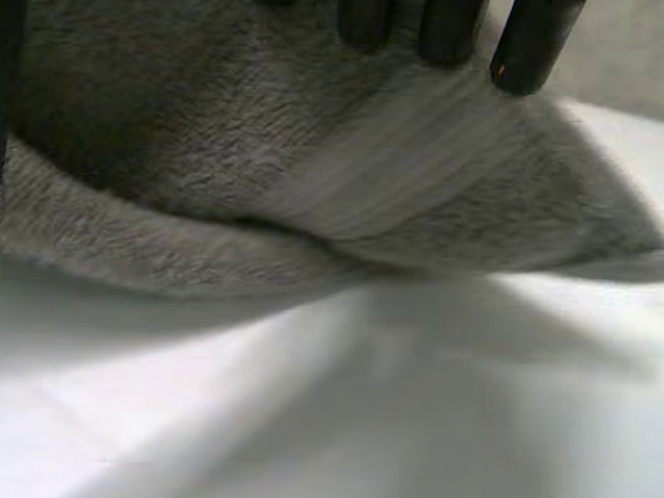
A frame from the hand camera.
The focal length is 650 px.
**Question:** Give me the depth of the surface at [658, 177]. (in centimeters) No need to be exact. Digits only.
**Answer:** 43

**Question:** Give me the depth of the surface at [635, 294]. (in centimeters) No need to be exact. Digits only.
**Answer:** 28

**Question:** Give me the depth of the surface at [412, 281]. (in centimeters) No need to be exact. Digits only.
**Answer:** 25

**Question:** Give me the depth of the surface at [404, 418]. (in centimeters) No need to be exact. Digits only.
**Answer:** 19

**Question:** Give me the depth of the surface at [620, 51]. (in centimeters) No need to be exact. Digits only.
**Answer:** 56

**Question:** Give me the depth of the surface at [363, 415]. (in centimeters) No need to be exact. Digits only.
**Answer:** 19

